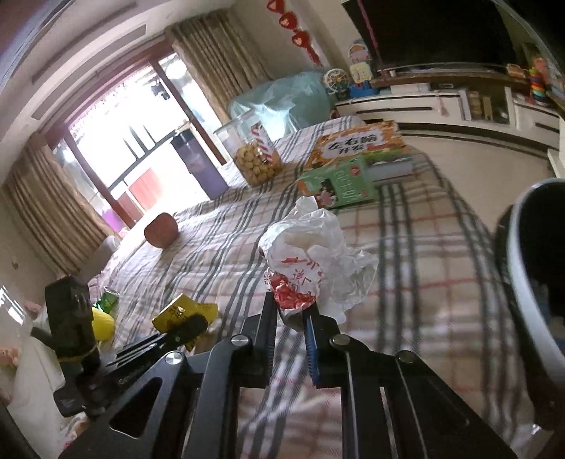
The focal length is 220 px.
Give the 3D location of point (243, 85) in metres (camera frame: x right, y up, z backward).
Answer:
(-0.471, 1.713, -1.877)

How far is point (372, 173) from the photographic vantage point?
0.235 metres

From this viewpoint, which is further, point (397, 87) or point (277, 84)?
point (277, 84)

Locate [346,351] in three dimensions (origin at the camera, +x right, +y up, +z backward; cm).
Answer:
(2.2, -4.0, -7.1)

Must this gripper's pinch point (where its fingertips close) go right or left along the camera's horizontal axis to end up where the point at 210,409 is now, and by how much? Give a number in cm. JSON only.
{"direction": "left", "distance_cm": 2.2}

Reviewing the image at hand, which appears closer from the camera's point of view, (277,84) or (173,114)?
(277,84)

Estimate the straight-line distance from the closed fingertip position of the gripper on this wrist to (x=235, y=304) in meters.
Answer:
0.105

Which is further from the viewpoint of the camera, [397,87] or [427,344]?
[397,87]

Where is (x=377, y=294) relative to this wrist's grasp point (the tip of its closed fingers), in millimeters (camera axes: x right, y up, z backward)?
(66, -2, -19)

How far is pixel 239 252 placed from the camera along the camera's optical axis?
10.80 inches

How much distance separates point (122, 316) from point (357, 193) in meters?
0.483

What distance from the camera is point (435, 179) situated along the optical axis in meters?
0.188

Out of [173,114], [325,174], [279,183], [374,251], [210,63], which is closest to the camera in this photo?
[374,251]

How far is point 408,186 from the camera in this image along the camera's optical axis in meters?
0.200

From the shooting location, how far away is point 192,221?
0.472 m

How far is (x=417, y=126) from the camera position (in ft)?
3.821

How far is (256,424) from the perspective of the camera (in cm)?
11.5

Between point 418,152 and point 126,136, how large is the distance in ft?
10.301

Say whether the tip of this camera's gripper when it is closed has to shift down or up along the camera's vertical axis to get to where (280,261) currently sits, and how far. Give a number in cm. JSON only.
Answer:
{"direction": "up", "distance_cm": 2.6}

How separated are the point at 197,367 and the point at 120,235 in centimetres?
254.2

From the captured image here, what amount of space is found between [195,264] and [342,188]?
23.4cm

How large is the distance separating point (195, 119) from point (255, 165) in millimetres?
2008

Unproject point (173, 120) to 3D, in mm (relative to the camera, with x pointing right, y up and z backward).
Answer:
(-1489, 1614, -2256)

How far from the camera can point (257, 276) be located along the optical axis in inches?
8.89

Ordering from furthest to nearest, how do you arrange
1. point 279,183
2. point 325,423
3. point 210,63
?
point 210,63 > point 279,183 > point 325,423

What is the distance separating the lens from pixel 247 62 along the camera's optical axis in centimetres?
178.8

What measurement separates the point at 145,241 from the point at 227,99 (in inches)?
76.17
